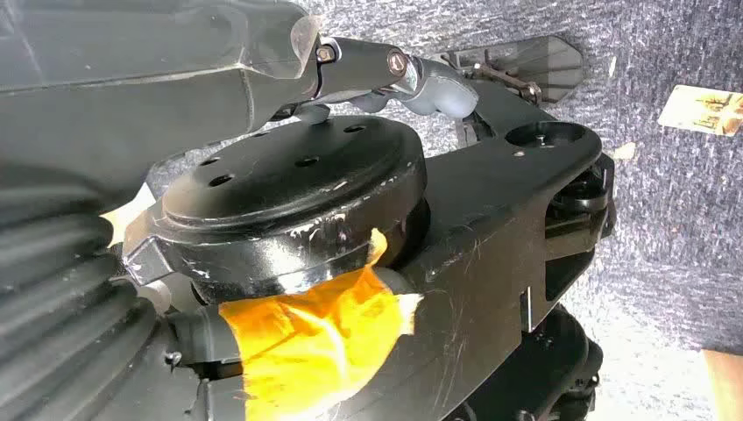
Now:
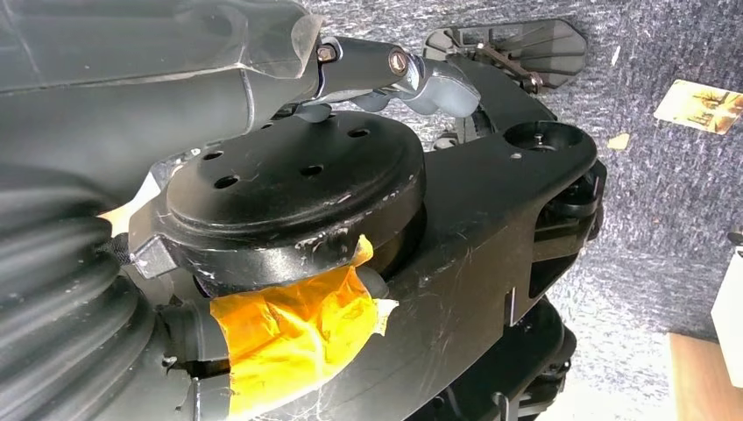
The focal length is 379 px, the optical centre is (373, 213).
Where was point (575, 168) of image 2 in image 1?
[580, 161]
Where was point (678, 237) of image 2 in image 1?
[699, 245]
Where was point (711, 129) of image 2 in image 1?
[719, 132]
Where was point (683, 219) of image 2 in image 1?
[702, 226]
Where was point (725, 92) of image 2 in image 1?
[729, 94]
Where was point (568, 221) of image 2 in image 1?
[579, 216]
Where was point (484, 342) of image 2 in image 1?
[501, 349]
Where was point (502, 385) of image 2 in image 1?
[526, 402]
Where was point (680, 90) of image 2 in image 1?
[681, 95]
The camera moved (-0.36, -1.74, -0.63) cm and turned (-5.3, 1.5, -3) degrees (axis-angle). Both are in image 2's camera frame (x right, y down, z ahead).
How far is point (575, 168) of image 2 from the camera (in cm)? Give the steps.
In image 1: (580, 161)
Lens distortion: small
With the camera's turn undone = (580, 161) rotated by (5.3, -1.5, 3) degrees = (574, 136)
Disparity in y = 136 - 168 = -32 px
Pixels from centre = 136 - 213 = -77 px
Depth = (focal length × move down - pixels from centre × move ahead) / disparity = (379 × (-1.74) - (-77) × (-0.63)) / (-32) = (-659.46 - 48.51) / (-32) = -707.97 / (-32) = 22.1 cm
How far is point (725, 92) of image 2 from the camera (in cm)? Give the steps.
In image 1: (729, 94)
Lens distortion: small
With the camera's turn undone = (729, 94) rotated by (5.3, -1.5, 3) degrees = (728, 77)
Disparity in y = 77 - 92 = -15 px
Pixels from centre = 77 - 213 = -136 px
Depth = (focal length × move down - pixels from centre × move ahead) / disparity = (379 × (-1.74) - (-136) × (-0.63)) / (-15) = (-659.46 - 85.68) / (-15) = -745.14 / (-15) = 49.7 cm
